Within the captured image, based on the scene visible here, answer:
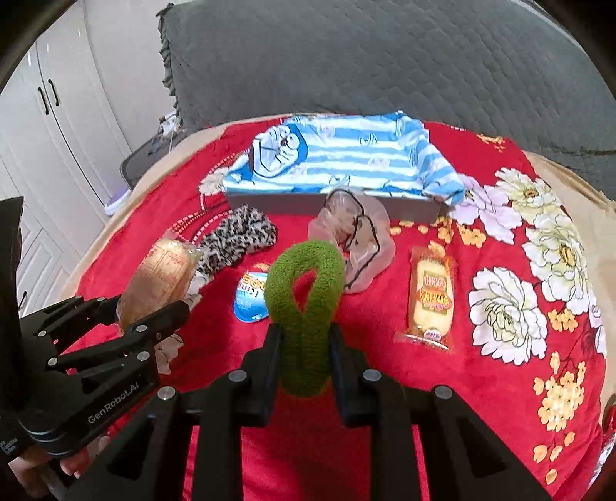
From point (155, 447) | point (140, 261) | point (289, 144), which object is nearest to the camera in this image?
point (155, 447)

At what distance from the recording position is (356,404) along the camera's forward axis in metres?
0.068

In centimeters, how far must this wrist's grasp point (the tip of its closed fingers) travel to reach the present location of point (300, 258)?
4.6

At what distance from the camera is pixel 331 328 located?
116 millimetres

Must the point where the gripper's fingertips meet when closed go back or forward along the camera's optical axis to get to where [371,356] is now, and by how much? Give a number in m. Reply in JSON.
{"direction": "forward", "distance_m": 0.061}

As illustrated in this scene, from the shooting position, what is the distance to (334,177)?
0.349 metres

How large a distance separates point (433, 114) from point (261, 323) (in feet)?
2.331

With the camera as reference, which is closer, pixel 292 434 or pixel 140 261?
pixel 292 434

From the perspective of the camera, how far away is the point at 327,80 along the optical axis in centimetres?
51.6

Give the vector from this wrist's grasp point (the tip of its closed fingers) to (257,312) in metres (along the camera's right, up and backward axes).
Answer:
(-0.045, -0.004, -0.087)

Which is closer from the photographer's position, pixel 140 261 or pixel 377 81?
pixel 140 261

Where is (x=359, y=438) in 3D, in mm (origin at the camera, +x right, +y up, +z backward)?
(43, -134, -148)

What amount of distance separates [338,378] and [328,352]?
2.7 cm

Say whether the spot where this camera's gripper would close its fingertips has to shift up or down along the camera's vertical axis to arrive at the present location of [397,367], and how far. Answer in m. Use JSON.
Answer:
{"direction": "down", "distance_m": 0.047}

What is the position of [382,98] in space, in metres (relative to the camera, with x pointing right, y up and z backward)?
(0.234, 0.512, -0.544)

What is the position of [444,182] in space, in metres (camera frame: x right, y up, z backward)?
(0.166, 0.102, -0.231)

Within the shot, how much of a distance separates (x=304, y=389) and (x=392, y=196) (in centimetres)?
23.2

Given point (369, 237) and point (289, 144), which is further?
point (289, 144)

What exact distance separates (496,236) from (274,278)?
0.901 ft

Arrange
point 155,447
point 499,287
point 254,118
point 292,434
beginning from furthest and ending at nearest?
point 254,118
point 499,287
point 292,434
point 155,447

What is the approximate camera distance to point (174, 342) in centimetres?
23.2

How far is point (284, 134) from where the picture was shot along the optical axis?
0.418 meters

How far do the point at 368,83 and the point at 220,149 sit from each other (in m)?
0.464

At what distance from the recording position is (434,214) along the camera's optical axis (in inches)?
10.08

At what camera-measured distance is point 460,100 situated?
496 mm

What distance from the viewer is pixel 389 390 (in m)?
0.068

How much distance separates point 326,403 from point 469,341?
0.143 meters
